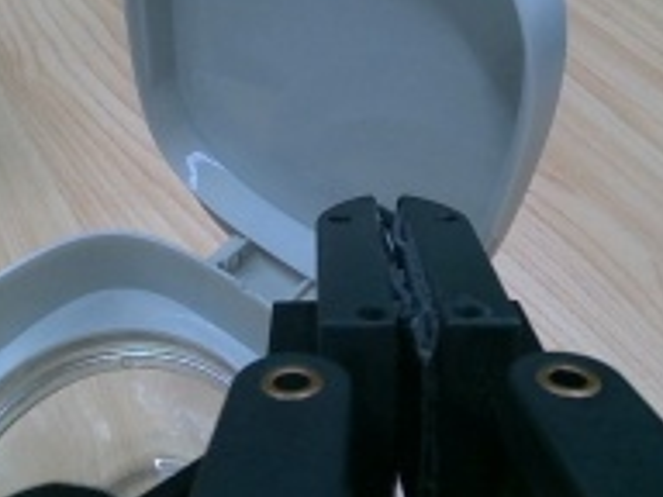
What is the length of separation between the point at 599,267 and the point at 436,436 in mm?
229

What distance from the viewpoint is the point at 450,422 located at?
0.259ft

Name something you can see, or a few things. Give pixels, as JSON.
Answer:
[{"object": "lid", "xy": [343, 15]}]

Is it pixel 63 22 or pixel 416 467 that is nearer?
pixel 416 467

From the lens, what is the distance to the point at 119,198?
29.0 cm

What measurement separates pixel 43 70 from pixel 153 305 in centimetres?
22.2

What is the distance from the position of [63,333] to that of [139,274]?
0.062 feet

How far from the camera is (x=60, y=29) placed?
356 millimetres

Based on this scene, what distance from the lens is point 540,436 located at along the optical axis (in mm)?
65

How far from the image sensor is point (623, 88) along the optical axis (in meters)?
0.362

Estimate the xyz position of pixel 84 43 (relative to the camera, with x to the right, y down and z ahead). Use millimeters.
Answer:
(-118, -98, 351)

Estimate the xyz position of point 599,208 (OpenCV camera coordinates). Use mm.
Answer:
(110, -17, 309)

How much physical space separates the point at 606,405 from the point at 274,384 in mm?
30

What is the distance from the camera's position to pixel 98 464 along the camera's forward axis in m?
0.223

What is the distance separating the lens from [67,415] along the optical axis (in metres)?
0.231

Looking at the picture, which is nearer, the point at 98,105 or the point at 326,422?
the point at 326,422

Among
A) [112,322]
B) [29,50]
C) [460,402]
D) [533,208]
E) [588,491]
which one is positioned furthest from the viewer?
[29,50]

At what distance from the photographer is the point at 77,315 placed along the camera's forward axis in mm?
153
